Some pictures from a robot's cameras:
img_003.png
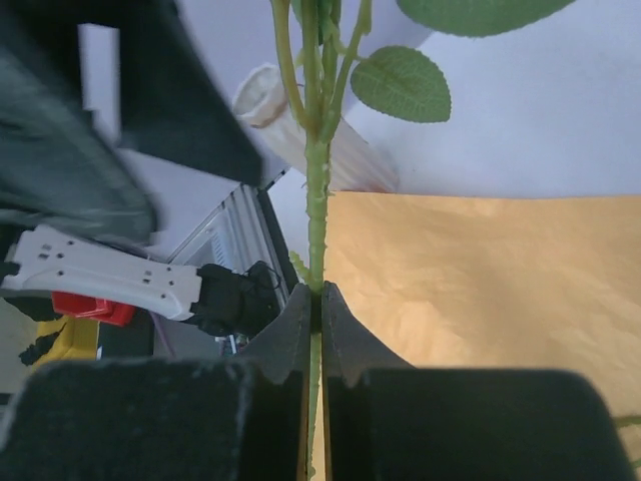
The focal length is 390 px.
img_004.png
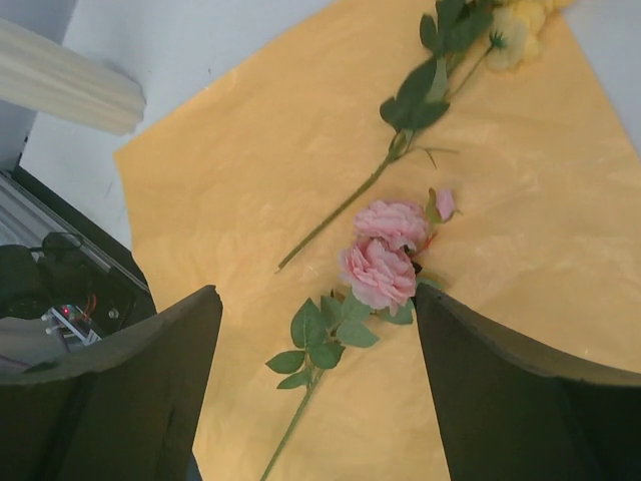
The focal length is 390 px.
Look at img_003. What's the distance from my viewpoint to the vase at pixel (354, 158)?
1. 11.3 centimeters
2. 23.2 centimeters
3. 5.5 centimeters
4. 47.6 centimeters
4
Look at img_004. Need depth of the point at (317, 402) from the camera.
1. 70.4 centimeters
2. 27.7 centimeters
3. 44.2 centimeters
3
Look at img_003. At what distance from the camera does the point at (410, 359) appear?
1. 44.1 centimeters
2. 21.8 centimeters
1
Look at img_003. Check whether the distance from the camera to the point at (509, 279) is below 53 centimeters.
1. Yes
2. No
1
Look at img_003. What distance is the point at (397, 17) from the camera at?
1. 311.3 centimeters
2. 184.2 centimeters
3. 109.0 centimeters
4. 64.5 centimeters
4
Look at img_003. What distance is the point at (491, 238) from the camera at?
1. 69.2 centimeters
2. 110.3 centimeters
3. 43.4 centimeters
3
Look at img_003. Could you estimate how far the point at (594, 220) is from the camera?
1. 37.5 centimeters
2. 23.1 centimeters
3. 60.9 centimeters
1
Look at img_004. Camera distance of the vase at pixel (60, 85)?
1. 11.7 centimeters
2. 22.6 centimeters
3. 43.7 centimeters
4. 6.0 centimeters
3
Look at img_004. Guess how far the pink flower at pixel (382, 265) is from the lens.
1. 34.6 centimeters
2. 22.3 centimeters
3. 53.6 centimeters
1
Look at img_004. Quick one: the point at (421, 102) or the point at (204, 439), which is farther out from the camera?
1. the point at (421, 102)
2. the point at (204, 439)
2
